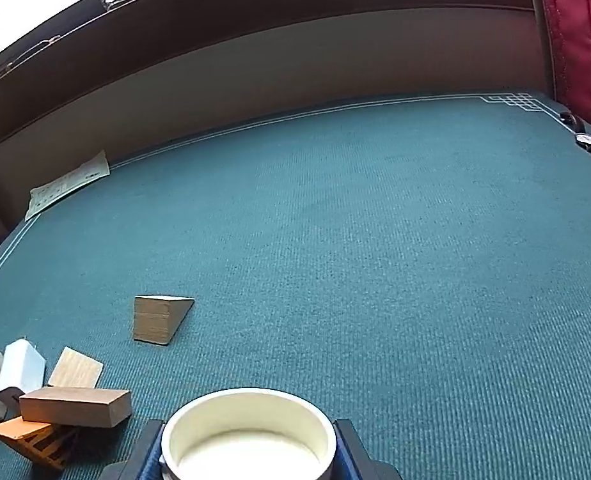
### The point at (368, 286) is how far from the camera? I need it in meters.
0.23 m

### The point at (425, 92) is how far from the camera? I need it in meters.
0.51 m

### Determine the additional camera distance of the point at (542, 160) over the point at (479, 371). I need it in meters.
0.15 m

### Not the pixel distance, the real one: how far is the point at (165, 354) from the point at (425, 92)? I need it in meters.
0.48 m

